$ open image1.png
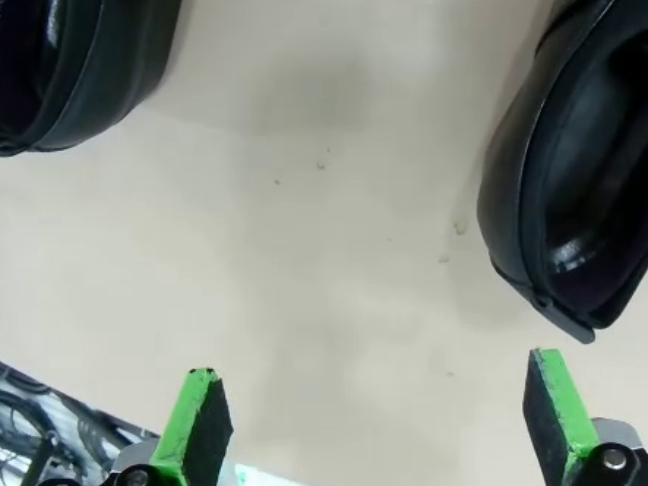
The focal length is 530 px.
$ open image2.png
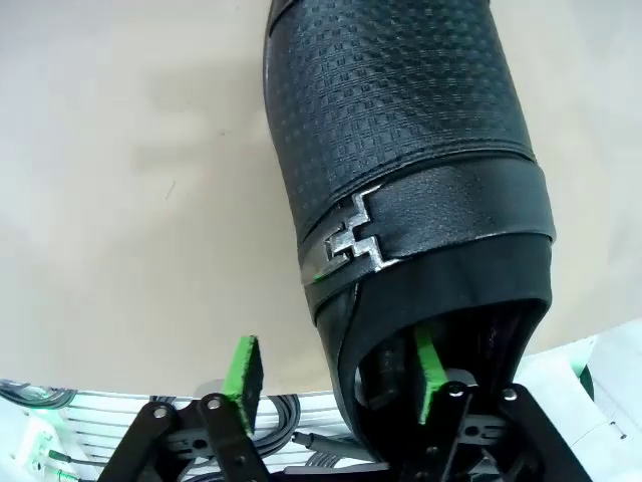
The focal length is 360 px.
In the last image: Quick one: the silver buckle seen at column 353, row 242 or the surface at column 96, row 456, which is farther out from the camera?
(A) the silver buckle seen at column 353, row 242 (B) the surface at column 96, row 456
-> B
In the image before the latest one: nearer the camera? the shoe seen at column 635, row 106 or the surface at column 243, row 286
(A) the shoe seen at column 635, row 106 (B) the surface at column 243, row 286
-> A
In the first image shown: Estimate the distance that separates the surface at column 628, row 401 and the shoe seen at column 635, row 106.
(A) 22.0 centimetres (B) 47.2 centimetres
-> A
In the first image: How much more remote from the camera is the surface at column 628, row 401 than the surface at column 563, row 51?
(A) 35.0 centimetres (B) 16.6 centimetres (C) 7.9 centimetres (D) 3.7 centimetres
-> B
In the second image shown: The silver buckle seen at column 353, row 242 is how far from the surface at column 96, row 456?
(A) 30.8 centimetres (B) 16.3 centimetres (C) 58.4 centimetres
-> C
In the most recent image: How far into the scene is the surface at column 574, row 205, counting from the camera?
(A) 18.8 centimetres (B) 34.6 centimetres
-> A
